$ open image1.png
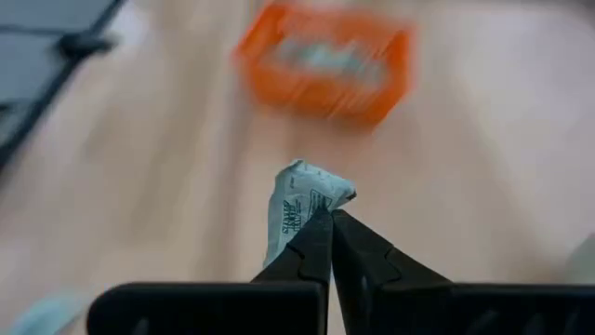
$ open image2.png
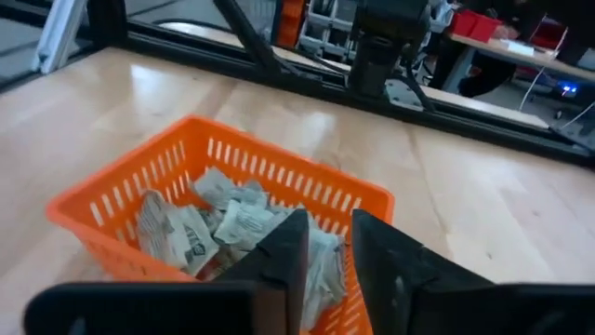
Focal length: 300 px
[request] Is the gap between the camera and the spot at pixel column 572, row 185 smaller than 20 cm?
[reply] no
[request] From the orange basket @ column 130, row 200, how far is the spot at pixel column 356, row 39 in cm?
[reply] About 33.5 cm.
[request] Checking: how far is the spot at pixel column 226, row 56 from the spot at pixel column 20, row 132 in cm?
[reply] About 25.3 cm.
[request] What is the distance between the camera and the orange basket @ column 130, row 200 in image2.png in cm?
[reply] It's roughly 16.8 cm from the lens.
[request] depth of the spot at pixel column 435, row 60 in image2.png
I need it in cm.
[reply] It's roughly 217.1 cm from the lens.
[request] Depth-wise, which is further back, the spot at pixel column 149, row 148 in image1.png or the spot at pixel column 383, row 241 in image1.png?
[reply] The farther one is the spot at pixel column 149, row 148 in image1.png.
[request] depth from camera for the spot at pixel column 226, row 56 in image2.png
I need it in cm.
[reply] 42.0 cm, roughly.
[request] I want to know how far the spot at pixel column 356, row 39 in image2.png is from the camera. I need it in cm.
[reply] Looks like 38.9 cm.
